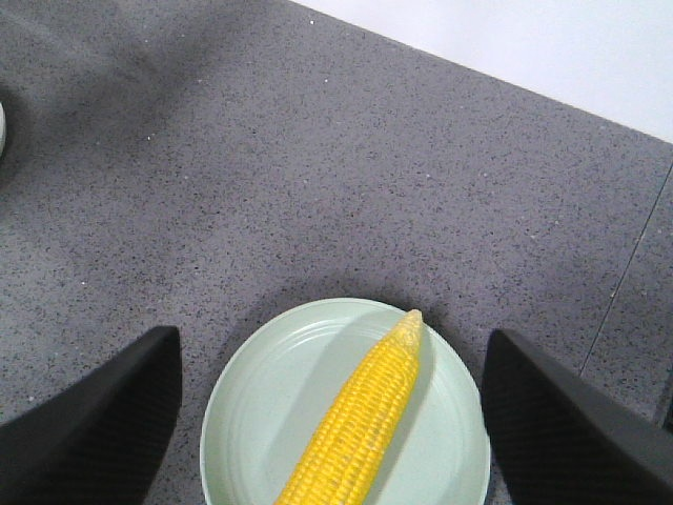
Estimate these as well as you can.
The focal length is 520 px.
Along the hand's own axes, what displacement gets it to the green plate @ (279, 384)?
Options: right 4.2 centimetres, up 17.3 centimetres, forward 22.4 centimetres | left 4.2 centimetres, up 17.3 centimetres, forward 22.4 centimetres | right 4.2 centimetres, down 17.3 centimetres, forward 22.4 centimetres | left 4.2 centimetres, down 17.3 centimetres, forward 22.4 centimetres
left 4.2 centimetres, down 17.3 centimetres, forward 22.4 centimetres
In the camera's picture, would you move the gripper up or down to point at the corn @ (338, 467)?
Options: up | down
down
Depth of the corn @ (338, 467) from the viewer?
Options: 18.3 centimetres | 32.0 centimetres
32.0 centimetres
